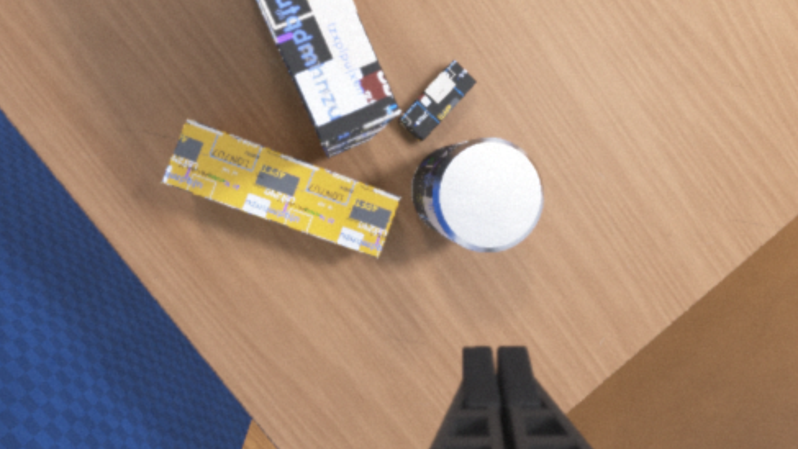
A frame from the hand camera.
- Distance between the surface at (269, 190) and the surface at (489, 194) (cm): 14.5
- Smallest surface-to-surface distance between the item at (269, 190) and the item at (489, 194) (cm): 1.6
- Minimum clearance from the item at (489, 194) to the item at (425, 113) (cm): 1.2
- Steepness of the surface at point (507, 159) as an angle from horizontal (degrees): 0
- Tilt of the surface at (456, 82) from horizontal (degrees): 0
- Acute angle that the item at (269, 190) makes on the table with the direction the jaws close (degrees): 22
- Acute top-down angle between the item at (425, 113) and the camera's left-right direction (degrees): 48
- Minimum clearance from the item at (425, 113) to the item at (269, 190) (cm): 4.8
